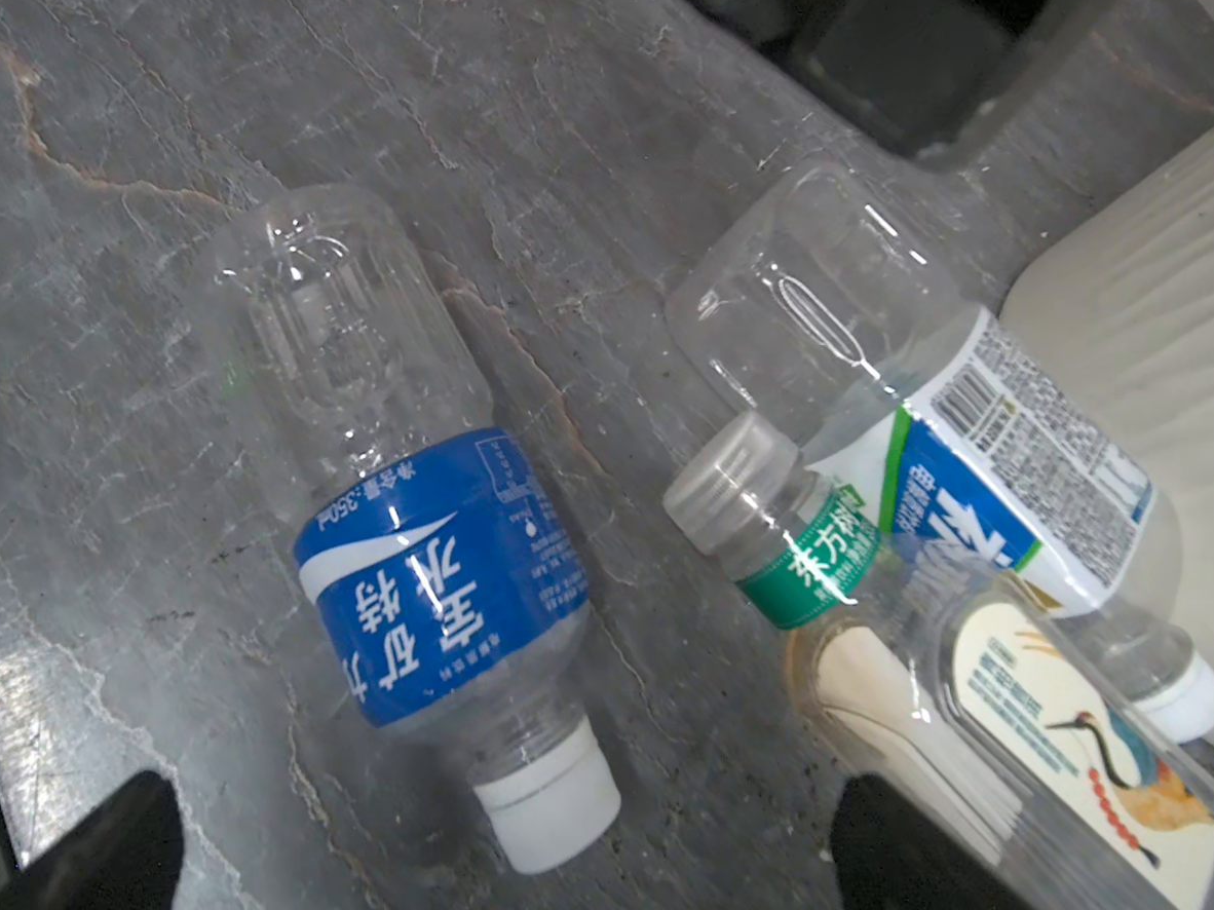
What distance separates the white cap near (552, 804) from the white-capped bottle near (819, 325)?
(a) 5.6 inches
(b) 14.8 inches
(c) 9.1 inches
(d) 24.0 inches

a

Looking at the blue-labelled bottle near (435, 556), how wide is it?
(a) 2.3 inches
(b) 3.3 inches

a

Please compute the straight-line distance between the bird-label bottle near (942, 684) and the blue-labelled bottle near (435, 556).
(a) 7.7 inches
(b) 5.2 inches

b

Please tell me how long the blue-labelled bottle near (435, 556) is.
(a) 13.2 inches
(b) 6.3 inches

b

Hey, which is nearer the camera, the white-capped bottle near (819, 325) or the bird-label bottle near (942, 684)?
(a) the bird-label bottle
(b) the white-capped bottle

a

